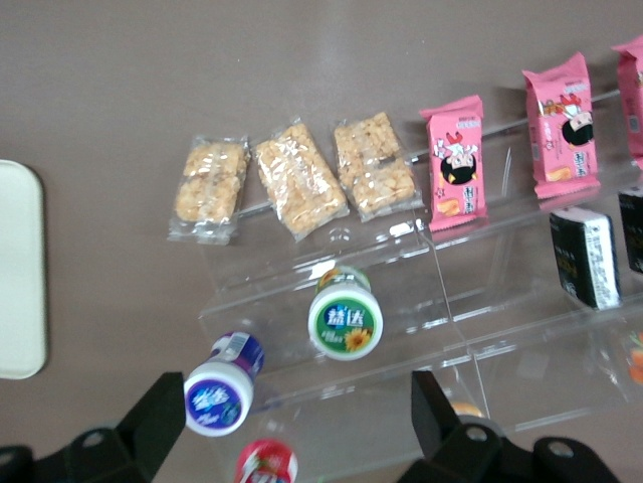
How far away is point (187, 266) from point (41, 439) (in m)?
0.31

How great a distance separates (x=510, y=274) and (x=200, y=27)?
44.1 cm

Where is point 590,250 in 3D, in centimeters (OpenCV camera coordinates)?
(20.5, 0.6, 29.7)

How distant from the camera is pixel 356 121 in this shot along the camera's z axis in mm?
408

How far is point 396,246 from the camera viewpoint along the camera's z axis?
0.43 m

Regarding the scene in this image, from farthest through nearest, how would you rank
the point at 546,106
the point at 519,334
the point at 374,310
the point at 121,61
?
1. the point at 519,334
2. the point at 121,61
3. the point at 546,106
4. the point at 374,310

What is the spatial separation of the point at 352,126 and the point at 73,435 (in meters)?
0.52

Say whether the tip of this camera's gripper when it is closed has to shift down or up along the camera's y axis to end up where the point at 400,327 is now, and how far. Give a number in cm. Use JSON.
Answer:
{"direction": "down", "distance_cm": 4.7}

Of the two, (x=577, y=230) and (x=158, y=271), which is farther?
(x=158, y=271)

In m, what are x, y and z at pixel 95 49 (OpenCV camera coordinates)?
(-0.252, -0.211, 0.421)

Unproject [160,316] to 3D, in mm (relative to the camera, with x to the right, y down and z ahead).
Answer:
(-200, 90, 466)

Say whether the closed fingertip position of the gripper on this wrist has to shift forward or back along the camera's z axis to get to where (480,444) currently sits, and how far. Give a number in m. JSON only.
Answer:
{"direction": "back", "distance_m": 0.064}

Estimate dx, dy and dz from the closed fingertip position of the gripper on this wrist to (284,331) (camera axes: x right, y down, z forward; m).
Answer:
(-0.039, 0.053, 0.306)

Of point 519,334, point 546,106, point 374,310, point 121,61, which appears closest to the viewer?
point 374,310

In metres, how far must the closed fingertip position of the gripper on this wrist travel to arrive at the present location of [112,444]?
0.07

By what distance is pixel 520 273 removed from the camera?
445 millimetres

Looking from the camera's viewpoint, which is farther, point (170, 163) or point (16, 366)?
point (16, 366)

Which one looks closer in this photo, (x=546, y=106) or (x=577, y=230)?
(x=577, y=230)

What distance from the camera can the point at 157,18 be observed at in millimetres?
413

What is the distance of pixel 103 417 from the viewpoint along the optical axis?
0.49m

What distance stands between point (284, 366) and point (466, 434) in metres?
0.40

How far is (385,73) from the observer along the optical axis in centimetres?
41.5

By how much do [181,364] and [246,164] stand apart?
0.846 feet

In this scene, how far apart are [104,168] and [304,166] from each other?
235mm

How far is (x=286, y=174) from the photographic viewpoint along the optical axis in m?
0.41

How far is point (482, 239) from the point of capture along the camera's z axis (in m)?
0.44

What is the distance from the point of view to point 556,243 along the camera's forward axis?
33.9cm
